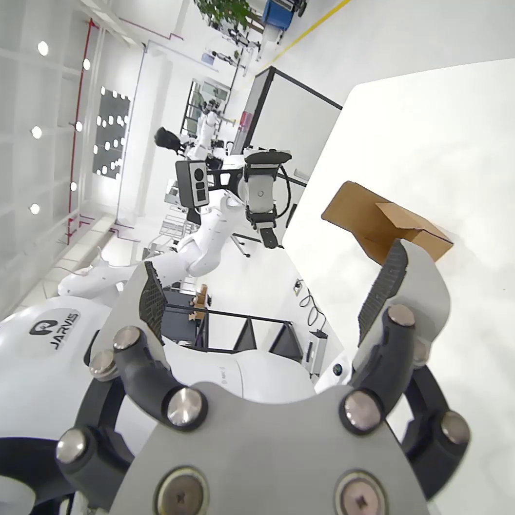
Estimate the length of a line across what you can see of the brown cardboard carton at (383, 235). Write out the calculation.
Actual span ≈ 9.5 cm
Opposite edges: (372, 258), (399, 205)
Span in pixels = √((399 − 372)² + (258 − 205)²) = 59 px
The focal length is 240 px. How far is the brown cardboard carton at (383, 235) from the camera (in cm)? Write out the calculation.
Distance = focal length × actual span ÷ span in pixels = 240 × 9.5 ÷ 59 = 38.6 cm
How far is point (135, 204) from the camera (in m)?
6.072
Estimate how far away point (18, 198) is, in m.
4.087
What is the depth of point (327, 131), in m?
1.040
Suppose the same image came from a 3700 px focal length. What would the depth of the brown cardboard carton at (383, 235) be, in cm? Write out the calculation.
Distance = focal length × actual span ÷ span in pixels = 3700 × 9.5 ÷ 59 = 595.8 cm
